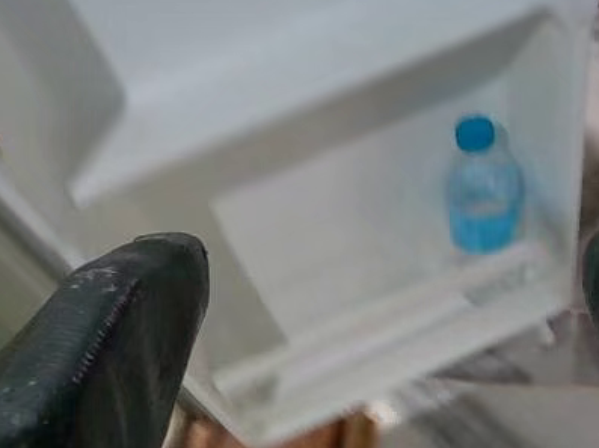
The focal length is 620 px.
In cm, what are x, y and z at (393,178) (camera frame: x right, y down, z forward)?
(7.9, -3.8, 51.2)

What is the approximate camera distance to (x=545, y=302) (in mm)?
578

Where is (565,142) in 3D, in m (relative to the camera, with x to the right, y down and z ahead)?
(0.196, -0.060, 0.437)

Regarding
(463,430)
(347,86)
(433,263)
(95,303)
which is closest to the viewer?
(95,303)

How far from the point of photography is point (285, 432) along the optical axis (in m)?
0.588

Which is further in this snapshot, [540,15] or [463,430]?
[463,430]

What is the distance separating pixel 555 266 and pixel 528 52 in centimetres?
22.2

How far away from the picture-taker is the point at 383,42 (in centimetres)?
37.2

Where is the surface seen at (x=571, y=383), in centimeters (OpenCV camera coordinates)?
(38.5, 22.8, 83.4)

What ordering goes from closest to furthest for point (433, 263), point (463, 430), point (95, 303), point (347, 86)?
point (95, 303) → point (347, 86) → point (433, 263) → point (463, 430)

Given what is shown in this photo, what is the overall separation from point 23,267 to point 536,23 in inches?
15.25

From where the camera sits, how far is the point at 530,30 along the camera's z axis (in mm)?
406

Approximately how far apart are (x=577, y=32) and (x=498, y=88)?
0.356 feet

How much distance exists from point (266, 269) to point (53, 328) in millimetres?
483

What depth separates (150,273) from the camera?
78 millimetres

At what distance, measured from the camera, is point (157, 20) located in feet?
1.247

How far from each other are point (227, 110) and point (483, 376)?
2.171ft

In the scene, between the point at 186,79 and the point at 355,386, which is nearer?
the point at 186,79

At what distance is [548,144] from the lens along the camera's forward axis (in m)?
0.457

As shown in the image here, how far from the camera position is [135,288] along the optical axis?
74mm

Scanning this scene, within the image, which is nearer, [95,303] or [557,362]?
[95,303]

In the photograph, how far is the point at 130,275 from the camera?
0.076 metres

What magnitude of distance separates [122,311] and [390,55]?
0.323 meters
